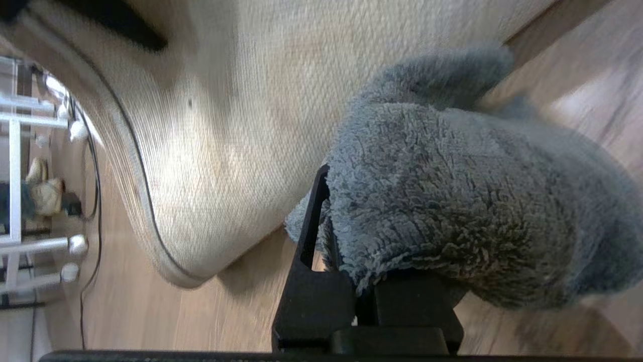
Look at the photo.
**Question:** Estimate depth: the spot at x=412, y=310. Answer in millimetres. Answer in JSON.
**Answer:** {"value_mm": 76}

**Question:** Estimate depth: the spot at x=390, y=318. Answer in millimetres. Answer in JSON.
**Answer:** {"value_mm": 74}

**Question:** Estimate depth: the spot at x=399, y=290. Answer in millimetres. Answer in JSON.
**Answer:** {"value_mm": 81}

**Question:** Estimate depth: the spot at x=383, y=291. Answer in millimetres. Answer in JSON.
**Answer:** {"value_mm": 81}

